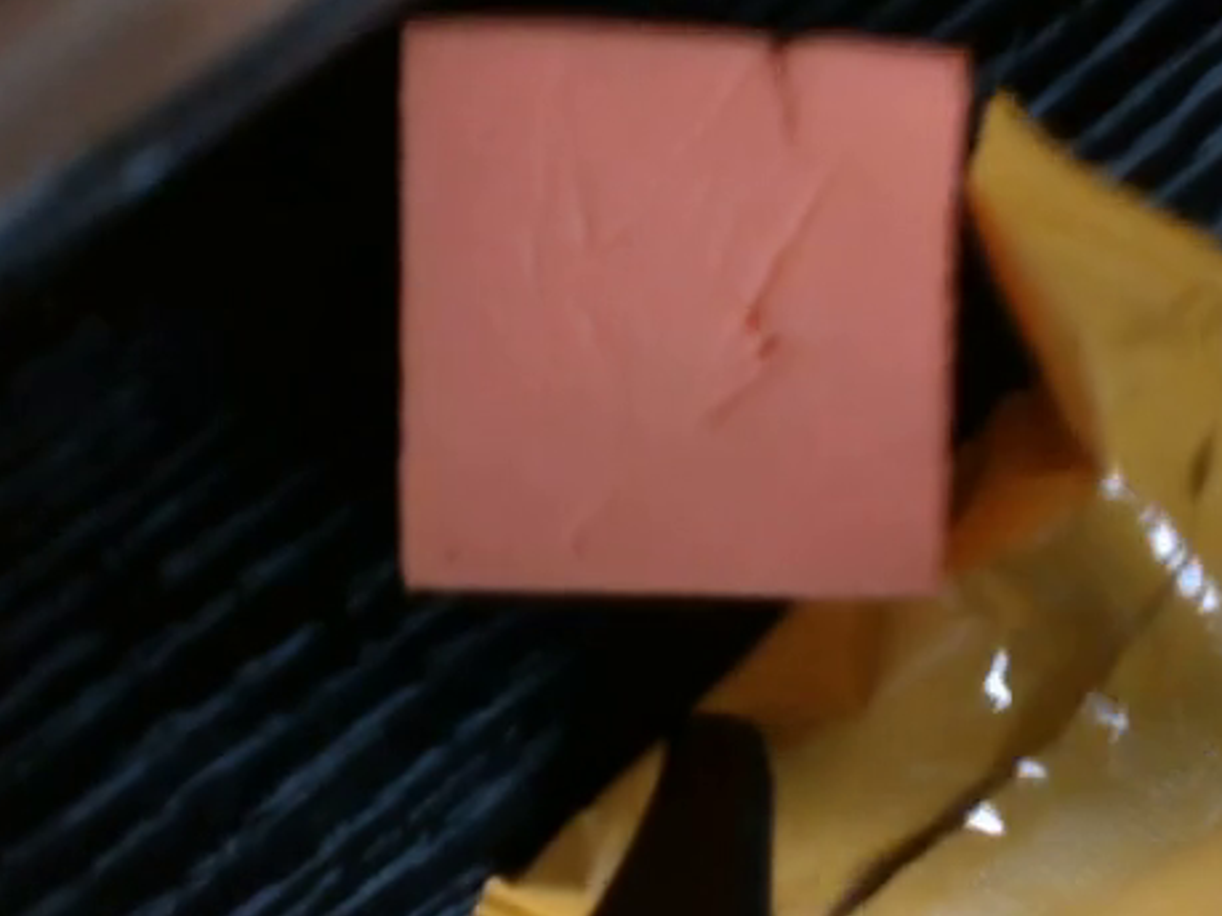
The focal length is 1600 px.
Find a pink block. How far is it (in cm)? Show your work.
Pixel: (682, 235)
Endpoints: (676, 593), (686, 31)
Size in pixels = √((686 − 676)² + (593 − 31)²) = 562 px
Actual size ≈ 3.9 cm
Distance from the camera = focal length × actual size ÷ size in pixels = 1600 × 3.9 ÷ 562 = 11.1 cm
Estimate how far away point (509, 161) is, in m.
0.111
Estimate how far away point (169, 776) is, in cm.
14.5
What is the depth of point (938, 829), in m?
0.128
